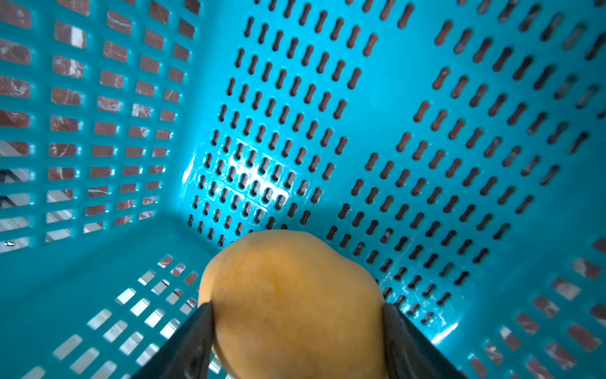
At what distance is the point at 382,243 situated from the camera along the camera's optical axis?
0.404 ft

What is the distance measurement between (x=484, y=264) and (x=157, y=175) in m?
0.197

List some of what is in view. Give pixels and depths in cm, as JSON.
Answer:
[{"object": "orange potato", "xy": [292, 295], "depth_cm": 8.2}]

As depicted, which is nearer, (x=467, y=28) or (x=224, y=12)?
(x=467, y=28)

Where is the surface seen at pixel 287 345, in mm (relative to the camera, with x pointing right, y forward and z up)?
(-3, 77, -52)

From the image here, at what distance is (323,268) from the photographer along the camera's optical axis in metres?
0.089

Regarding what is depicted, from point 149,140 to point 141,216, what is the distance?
2.22 inches

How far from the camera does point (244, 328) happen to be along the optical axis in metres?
0.081

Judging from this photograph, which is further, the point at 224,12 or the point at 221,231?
the point at 221,231

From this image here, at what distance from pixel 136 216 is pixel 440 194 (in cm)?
18.4

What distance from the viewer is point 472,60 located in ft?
0.311

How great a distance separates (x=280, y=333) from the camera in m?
0.078

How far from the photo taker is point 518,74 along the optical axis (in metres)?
0.094

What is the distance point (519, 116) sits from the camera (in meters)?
0.096

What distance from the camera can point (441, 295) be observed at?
122 mm

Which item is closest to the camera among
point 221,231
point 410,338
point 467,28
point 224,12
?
point 410,338

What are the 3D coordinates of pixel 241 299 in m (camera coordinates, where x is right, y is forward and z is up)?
(-0.021, 0.084, -0.040)

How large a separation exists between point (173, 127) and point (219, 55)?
4.8 cm
